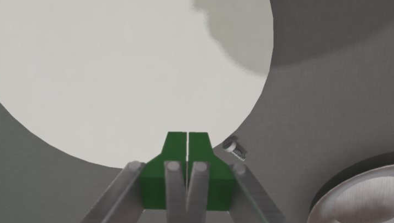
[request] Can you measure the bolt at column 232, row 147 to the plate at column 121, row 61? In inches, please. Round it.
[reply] 6in.
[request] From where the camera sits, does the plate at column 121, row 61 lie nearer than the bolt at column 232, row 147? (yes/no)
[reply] Yes.
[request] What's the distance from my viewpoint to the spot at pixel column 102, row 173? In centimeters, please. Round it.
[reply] 31cm.
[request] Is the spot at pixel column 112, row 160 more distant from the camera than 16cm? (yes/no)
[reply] Yes.
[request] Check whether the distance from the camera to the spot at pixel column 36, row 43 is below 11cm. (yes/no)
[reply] No.
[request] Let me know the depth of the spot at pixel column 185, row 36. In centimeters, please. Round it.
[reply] 22cm.
